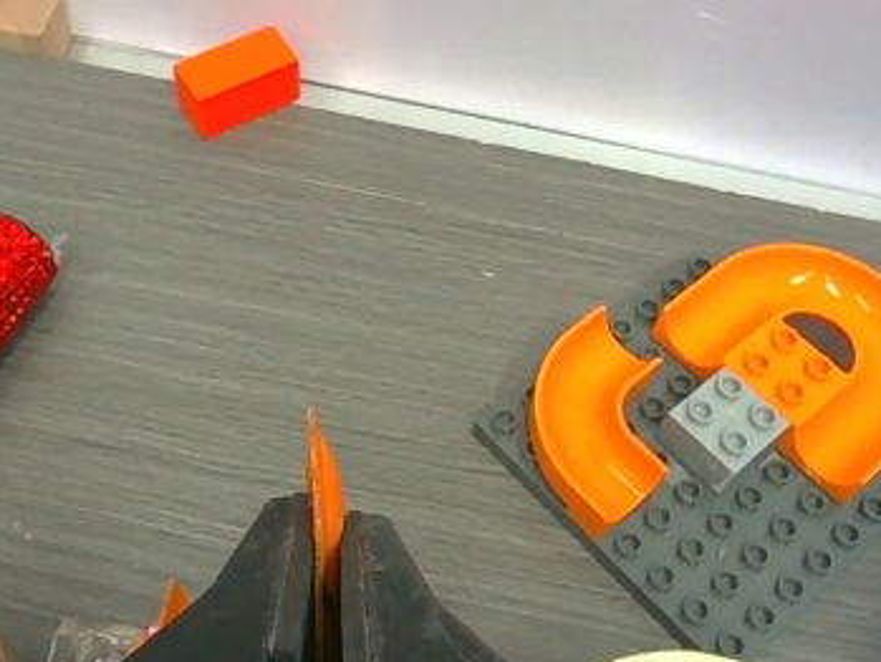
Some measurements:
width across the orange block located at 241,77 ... 3.4 centimetres
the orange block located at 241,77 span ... 5.5 centimetres
